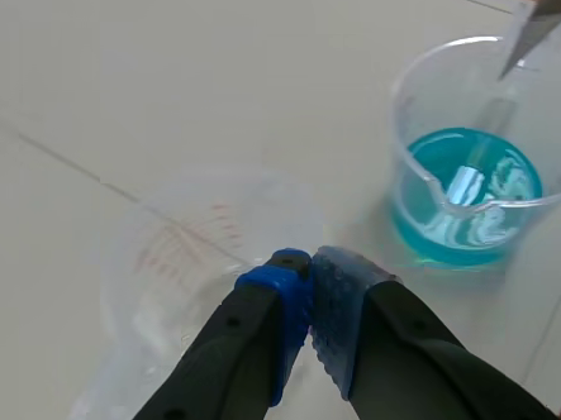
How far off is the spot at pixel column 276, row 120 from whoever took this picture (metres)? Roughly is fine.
0.34 m or so.
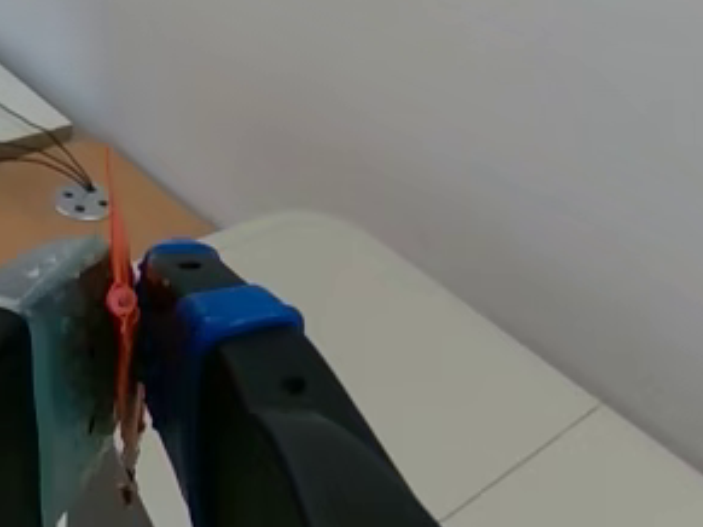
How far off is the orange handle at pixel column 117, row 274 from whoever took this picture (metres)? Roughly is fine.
0.12 m or so.
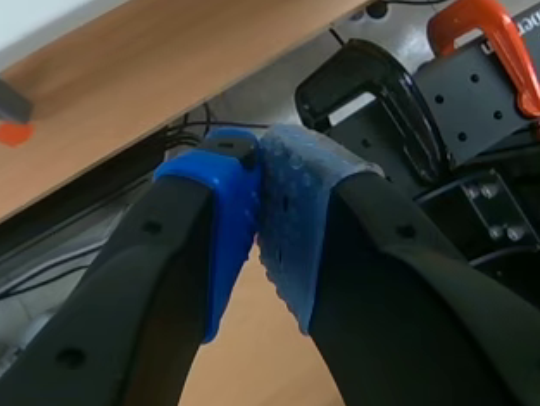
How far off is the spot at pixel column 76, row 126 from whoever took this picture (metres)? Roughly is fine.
0.47 m or so.
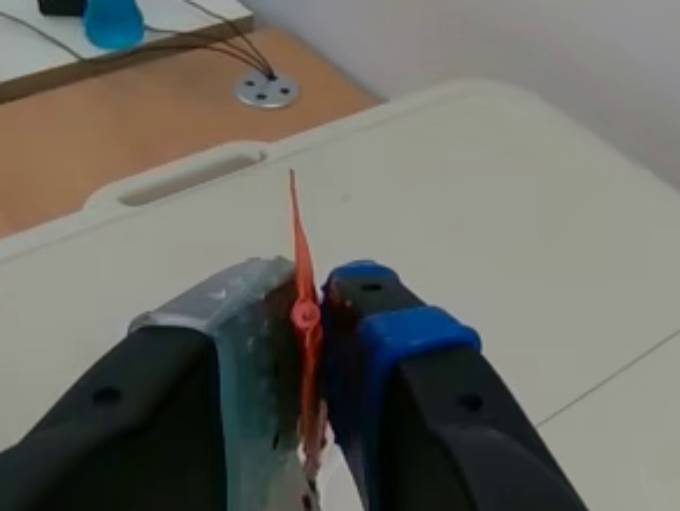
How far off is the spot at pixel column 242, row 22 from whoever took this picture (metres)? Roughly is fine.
1.19 m or so.
